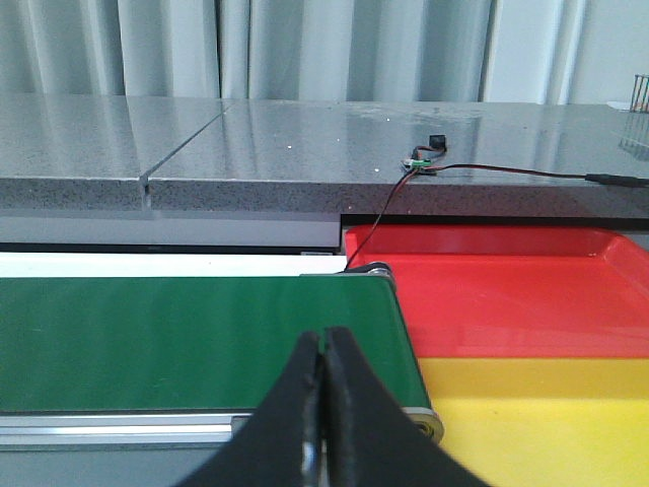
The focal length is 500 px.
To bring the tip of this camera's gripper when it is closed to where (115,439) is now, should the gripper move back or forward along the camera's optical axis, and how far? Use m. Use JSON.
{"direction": "forward", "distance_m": 0.156}

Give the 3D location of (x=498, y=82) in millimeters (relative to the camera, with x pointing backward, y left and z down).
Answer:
(-1147, -403, -340)

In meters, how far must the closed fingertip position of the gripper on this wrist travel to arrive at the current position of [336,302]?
0.257

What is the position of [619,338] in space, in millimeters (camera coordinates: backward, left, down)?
(-445, -263, 94)

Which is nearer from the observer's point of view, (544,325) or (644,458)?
(644,458)

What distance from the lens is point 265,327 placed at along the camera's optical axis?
344 mm

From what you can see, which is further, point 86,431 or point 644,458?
point 644,458

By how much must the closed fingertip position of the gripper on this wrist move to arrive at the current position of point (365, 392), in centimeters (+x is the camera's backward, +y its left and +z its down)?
(3.2, -0.4, -0.5)

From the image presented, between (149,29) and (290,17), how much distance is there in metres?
0.319

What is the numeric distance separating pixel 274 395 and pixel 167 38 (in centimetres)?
120.4

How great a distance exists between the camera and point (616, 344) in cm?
43.6

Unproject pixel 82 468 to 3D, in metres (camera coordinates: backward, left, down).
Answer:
(-0.283, 0.134, 0.133)

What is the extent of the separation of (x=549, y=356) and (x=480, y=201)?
0.749 feet

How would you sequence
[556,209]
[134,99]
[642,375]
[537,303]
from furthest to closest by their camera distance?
[134,99], [556,209], [537,303], [642,375]

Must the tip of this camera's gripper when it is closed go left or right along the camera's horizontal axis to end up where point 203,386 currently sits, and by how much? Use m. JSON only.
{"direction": "left", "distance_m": 0.071}

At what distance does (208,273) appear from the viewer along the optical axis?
568 mm

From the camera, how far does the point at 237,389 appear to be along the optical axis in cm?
28.8

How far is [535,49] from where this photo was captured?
1.111 m

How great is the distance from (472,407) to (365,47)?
97.8 cm

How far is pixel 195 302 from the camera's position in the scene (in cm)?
37.1

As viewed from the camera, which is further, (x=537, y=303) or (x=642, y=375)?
(x=537, y=303)

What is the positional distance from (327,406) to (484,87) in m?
1.201

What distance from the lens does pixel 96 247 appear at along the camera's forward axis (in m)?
0.611

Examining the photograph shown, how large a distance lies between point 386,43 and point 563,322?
0.885m

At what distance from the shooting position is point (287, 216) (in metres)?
0.587

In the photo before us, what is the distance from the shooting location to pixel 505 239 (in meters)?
0.590

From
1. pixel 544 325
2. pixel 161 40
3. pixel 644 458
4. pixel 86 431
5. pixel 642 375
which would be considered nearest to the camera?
pixel 86 431
